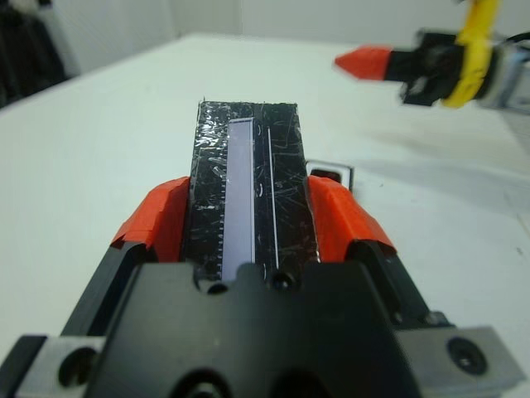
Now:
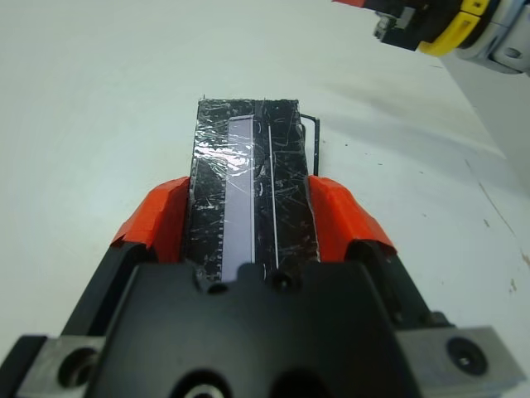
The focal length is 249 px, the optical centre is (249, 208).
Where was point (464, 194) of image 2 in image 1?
[497, 224]
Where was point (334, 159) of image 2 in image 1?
[371, 198]
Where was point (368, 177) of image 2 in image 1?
[402, 211]
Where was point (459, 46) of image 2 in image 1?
[473, 99]
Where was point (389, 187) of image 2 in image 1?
[421, 220]
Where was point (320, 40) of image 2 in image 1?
[362, 95]
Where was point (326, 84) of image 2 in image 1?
[366, 134]
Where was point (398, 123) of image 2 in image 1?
[435, 163]
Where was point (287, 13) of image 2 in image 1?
[333, 75]
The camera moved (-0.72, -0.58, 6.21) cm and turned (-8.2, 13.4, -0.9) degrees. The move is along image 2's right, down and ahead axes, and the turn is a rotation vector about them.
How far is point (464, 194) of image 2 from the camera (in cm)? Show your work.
In image 1: (497, 224)
Lens distortion: small
Corrected for the turn = (497, 224) rotated by (8.2, -13.4, 0.9) degrees = (402, 191)
Parallax in x = 402 - 464 = -62 px
Pixels from centre = 402 - 249 = 153 px
Depth = (focal length * move right - pixels from centre * move ahead) / parallax = (249 * (-0.72) - 153 * 6.21) / (-62) = (-179.28 - 950.13) / (-62) = -1129.41 / (-62) = 18.2 cm
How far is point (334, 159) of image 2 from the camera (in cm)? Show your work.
In image 1: (371, 198)
Lens distortion: small
Corrected for the turn = (371, 198) rotated by (8.2, -13.4, 0.9) degrees = (307, 165)
Parallax in x = 307 - 334 = -27 px
Pixels from centre = 307 - 249 = 58 px
Depth = (focal length * move right - pixels from centre * move ahead) / parallax = (249 * (-0.72) - 58 * 6.21) / (-27) = (-179.28 - 360.18) / (-27) = -539.46 / (-27) = 20.0 cm
